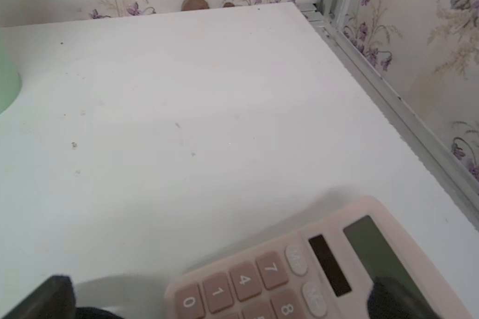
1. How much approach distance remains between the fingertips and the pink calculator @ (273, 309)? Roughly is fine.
5 centimeters.
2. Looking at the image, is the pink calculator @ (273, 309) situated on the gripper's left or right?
Right.
